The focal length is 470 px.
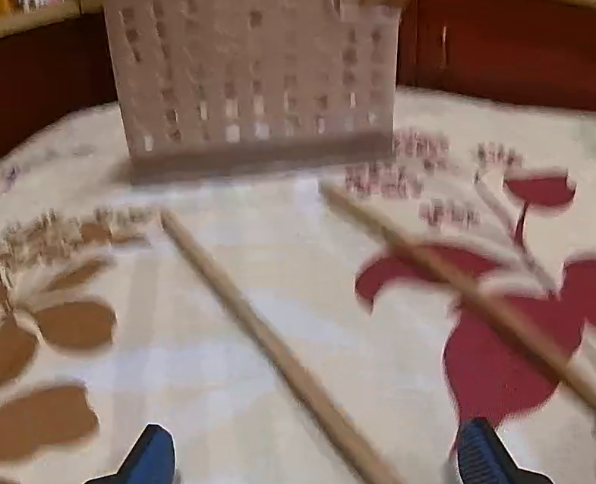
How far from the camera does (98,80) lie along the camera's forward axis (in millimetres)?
961

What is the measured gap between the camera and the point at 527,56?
0.624 meters

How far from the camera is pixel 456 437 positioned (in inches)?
5.04

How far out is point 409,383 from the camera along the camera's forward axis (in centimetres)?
14.9

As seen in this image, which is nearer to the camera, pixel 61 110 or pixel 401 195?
pixel 401 195

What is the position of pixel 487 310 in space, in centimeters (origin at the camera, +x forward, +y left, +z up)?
(17.8, -7.8, -2.7)

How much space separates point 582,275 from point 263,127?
20.8 centimetres

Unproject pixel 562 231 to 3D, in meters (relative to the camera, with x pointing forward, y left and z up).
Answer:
(0.237, -0.151, 0.010)

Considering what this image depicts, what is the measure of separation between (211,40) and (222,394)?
0.679 ft

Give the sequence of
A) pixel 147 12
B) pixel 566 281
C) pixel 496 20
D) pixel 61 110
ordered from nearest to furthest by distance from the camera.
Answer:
pixel 566 281, pixel 147 12, pixel 496 20, pixel 61 110

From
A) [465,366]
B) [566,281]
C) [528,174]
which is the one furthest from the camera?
[528,174]

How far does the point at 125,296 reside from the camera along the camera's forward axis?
7.91 inches

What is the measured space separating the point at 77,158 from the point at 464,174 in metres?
0.328

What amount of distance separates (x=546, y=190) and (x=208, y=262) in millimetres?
226

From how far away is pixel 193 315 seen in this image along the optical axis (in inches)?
7.31

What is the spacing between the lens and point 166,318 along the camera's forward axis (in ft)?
0.608

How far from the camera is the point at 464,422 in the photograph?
0.437 feet

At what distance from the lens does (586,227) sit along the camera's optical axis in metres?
0.243

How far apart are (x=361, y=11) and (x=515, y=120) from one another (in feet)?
0.844

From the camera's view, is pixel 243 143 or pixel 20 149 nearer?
pixel 243 143

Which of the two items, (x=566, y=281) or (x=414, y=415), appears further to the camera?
(x=566, y=281)

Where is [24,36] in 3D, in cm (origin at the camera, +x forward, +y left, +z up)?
(76.5, 55.0, 44.0)

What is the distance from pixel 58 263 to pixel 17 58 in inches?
31.02
